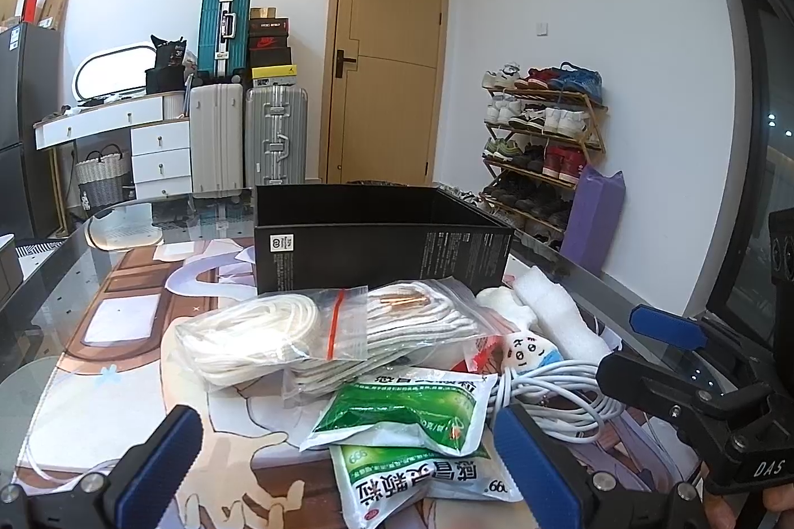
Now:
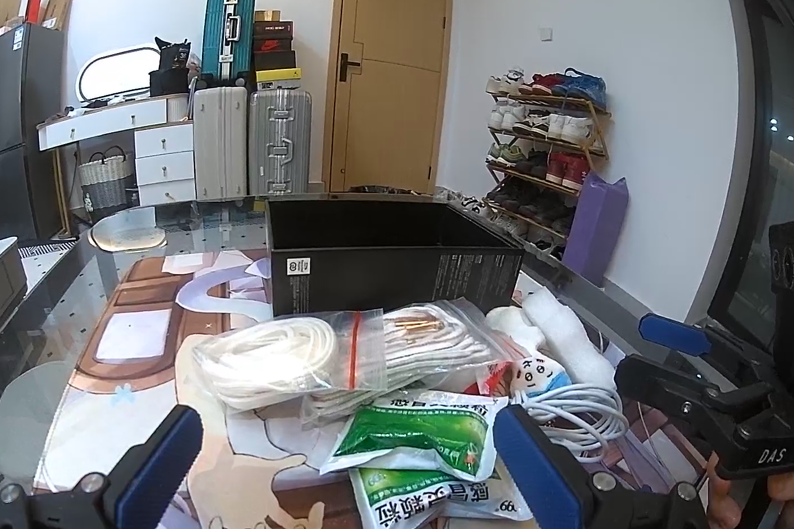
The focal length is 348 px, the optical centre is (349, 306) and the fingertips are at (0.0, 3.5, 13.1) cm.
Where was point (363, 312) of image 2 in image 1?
[348, 290]
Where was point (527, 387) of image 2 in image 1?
[518, 366]
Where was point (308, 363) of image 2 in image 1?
[287, 335]
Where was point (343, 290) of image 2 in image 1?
[328, 268]
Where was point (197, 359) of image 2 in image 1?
[180, 336]
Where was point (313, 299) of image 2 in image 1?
[297, 277]
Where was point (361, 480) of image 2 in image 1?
[342, 457]
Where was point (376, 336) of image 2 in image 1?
[359, 312]
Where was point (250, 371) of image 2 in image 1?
[231, 346]
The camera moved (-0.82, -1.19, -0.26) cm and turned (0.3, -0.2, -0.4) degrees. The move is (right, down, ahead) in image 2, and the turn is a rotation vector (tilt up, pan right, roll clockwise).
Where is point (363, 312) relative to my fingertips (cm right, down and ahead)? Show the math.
In image 1: (348, 290)
Lens distortion: small
Corrected for the turn = (348, 290) rotated by (-0.3, 0.2, 0.4) degrees = (349, 292)
Parallax in y = 292 - 312 = -20 px
Pixels from centre = 292 - 306 = -14 px
Depth = (focal length * move down - pixels from centre * move ahead) / parallax = (348 * (-1.19) - (-14) * (-0.26)) / (-20) = (-414.12 - 3.64) / (-20) = -417.76 / (-20) = 20.9 cm
Right of the camera = (x - centre x) * depth / focal length = (363 - 349) * 20.9 / 348 = 0.8 cm
Down from the camera = (y - centre y) * depth / focal length = (312 - 306) * 20.9 / 348 = 0.4 cm
From the fingertips = (right, down, depth) - fingertips = (0.8, 0.4, 20.9) - (0.0, 3.5, 13.1) = (0.8, -3.1, 7.8) cm
If I closed now, would that point be between the fingertips? no
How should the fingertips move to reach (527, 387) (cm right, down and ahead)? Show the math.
In image 1: (518, 366)
Lens distortion: too large to triangulate
Depth by eye: about 18.6 cm
Right of the camera: about 10.7 cm
Down from the camera: about 4.9 cm
From the fingertips = (right, down, depth) - fingertips = (10.7, 4.9, 18.6) - (0.0, 3.5, 13.1) = (10.7, 1.4, 5.5) cm
If I closed now, would that point be between the fingertips? no
